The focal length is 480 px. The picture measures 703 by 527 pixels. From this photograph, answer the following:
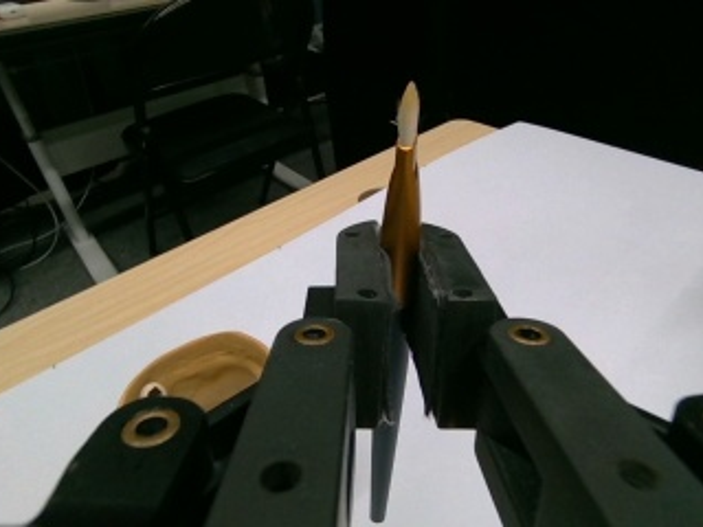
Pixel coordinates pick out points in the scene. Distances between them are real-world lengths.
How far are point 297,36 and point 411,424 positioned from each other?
3.669 feet

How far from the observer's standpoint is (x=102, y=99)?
1.653 m

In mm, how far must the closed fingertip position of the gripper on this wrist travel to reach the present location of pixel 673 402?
272

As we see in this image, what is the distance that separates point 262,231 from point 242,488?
1.525 feet

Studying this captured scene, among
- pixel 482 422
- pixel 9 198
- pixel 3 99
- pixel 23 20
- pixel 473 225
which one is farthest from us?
pixel 9 198

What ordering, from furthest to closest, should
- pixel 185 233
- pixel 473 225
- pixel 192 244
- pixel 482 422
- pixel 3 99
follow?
1. pixel 3 99
2. pixel 185 233
3. pixel 192 244
4. pixel 473 225
5. pixel 482 422

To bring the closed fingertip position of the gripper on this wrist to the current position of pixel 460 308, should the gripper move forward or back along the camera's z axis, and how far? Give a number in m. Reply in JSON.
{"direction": "back", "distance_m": 0.031}

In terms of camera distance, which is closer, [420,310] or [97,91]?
[420,310]

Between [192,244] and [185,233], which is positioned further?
[185,233]

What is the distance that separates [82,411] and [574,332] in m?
0.341

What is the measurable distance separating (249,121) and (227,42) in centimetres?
25.7

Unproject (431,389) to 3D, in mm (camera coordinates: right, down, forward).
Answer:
(15, 23, 87)

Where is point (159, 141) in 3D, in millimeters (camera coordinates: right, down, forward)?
(-480, -305, 1201)

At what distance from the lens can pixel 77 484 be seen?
50 millimetres

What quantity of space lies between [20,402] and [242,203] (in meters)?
1.518

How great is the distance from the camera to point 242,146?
1194 millimetres

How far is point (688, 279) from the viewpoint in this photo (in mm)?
375

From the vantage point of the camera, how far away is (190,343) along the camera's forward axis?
25.2 cm

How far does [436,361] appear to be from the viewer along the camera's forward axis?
0.276 ft

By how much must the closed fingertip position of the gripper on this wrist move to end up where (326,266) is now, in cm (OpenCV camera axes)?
(-3.4, 0.1, 30.6)

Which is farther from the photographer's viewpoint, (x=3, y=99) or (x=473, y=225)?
(x=3, y=99)

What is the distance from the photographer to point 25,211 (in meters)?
1.788

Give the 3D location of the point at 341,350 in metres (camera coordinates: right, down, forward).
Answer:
(-0.001, 0.013, 0.071)

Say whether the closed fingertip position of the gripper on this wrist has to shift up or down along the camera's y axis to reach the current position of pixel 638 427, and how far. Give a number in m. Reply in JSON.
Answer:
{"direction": "down", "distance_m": 0.017}

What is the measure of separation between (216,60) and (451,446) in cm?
102.3

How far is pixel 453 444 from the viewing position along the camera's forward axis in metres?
0.279

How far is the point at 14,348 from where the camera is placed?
0.393m
